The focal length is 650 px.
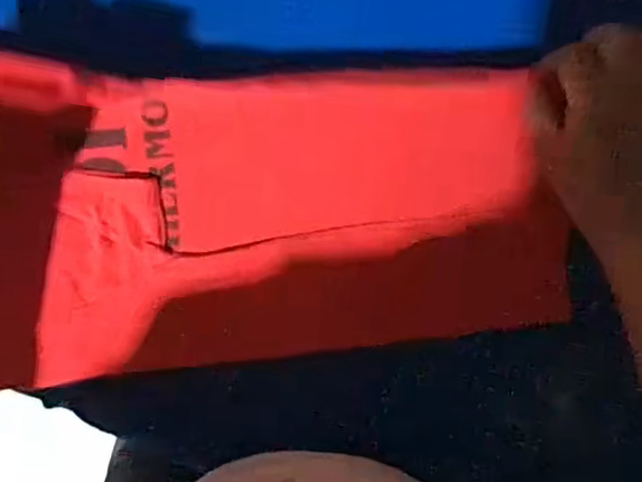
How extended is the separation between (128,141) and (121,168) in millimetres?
21

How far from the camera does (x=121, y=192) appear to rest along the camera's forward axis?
46.9 centimetres

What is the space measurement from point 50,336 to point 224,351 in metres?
0.123

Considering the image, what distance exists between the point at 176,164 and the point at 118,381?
164 millimetres

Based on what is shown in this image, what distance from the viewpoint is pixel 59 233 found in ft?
1.493

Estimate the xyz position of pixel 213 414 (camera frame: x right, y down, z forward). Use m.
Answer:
(-0.085, 0.137, 0.496)

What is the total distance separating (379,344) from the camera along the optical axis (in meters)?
0.496

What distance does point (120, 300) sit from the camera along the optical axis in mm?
459

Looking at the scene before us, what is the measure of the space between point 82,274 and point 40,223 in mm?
49

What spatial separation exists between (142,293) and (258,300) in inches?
3.35

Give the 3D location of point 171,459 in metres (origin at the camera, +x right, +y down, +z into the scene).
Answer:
(-0.117, 0.171, 0.491)

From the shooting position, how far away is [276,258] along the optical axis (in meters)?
0.490

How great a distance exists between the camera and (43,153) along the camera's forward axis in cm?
46.5

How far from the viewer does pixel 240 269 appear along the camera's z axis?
1.592 feet

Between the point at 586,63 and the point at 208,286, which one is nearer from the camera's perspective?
the point at 586,63

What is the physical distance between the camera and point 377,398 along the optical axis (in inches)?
19.52

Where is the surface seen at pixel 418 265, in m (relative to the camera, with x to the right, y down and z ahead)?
(0.074, 0.020, 0.490)

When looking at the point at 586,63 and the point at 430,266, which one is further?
the point at 430,266

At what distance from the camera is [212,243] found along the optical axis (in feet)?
1.573

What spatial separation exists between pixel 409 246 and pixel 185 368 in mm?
193
